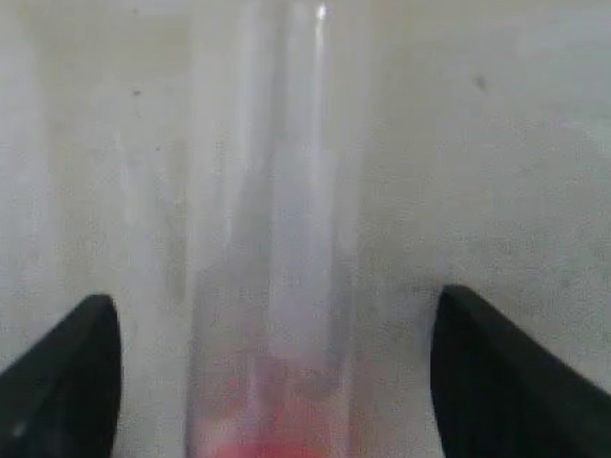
(1) Say the move that gets the fingers lined up with the tube at (271,202). Measure in centimetres. Return JSON. Count left and down as positive.
Solution: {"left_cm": 0, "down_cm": -2}
(2) how far in front of the tool tip is the tube at (271,202), along the approach
Measure in centimetres. Return JSON.
Solution: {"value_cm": 1}
